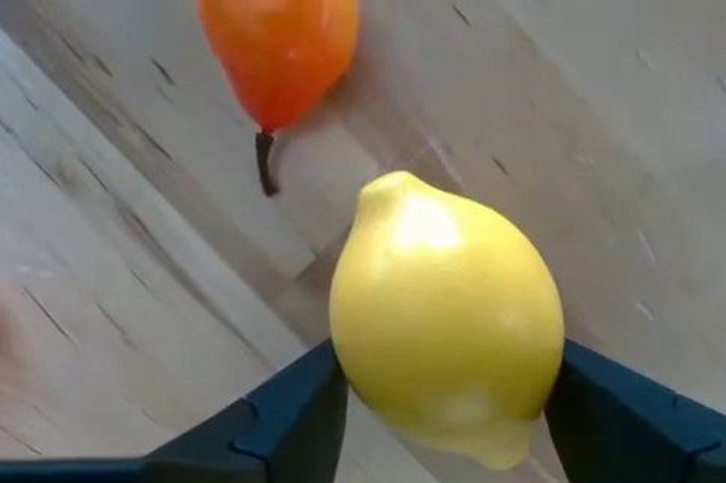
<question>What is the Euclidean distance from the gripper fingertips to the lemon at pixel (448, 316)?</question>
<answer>Around 1.2 in.</answer>
